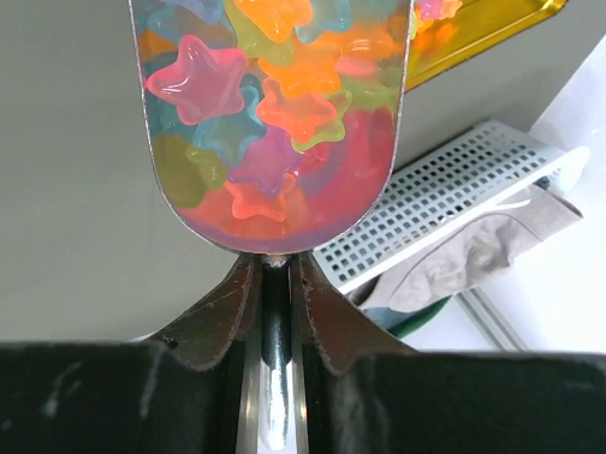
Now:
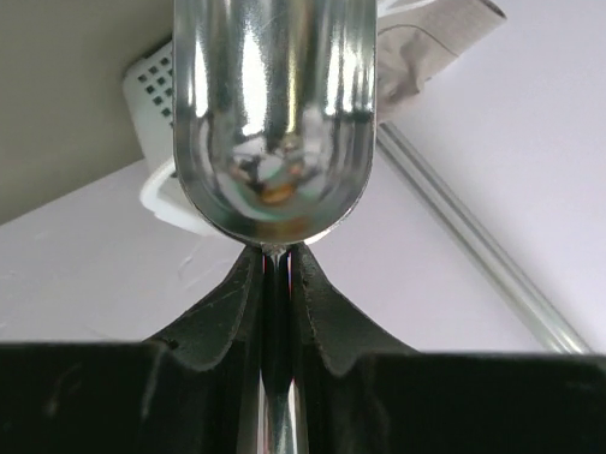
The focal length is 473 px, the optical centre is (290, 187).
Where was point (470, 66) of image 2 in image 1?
[552, 249]
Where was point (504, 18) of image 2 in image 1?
[580, 217]
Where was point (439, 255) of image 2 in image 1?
hidden
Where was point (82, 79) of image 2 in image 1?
hidden
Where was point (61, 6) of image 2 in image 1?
hidden
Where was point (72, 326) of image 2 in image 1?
hidden
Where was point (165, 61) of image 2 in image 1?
hidden
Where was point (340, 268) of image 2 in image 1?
hidden
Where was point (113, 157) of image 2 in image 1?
hidden
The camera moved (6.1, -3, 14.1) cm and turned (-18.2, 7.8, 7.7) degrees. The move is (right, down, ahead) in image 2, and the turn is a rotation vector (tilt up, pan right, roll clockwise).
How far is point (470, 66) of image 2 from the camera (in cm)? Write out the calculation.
Same point in image 1: (552, 249)
Lens distortion: small
With the camera's turn undone = (552, 249) rotated by (18.2, -7.8, -7.7) degrees = (473, 68)
Shift in x = 473 - 470 = 3 px, too small to triangulate
Depth by eye ~ 54.2 cm
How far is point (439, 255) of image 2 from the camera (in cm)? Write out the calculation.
Same point in image 1: hidden, so can't triangulate
Depth by eye ~ 62.1 cm
